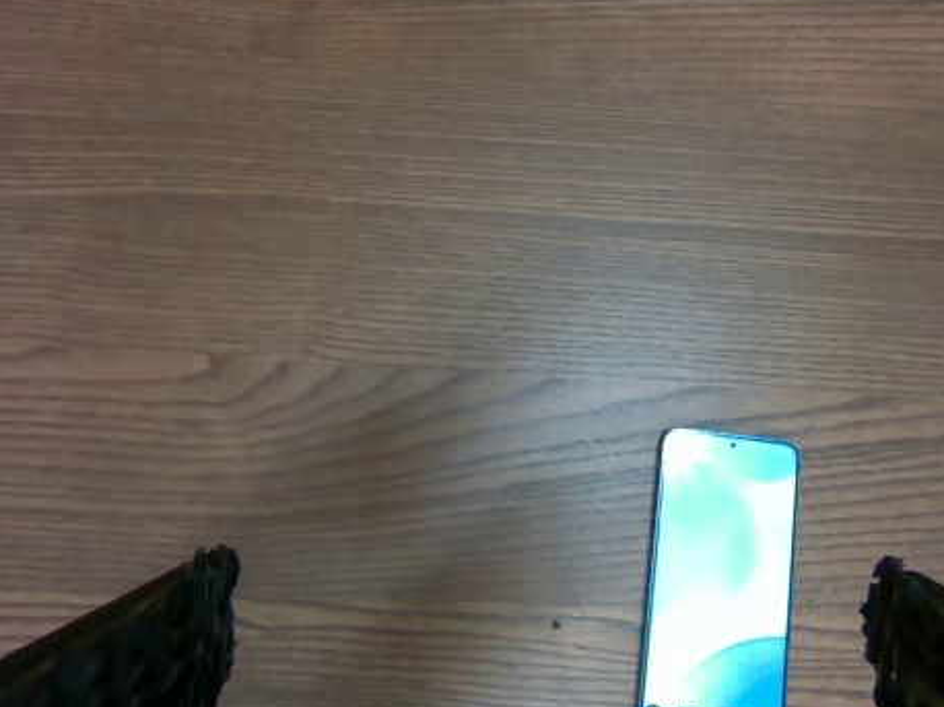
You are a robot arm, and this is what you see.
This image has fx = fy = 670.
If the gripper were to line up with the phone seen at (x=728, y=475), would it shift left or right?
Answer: Going by the photo, right.
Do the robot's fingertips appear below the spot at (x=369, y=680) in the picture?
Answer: No.
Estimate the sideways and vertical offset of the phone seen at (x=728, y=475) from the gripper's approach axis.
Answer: Shift 3.5 in to the right and 5.4 in down.
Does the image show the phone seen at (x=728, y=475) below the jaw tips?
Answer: No.
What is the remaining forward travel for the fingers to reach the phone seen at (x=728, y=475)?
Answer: It's 8.7 in.
